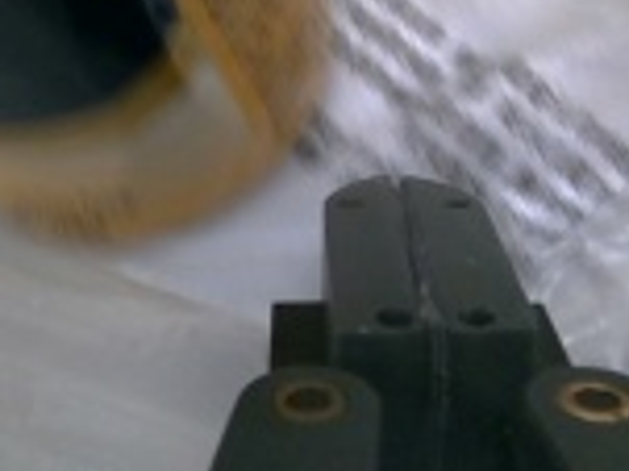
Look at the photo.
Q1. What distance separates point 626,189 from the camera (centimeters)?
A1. 12.1 cm

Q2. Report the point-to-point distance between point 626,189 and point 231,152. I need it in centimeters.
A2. 5.3 cm

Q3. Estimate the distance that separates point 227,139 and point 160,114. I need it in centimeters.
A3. 1.3 cm

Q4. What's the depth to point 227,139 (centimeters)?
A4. 11.2 cm

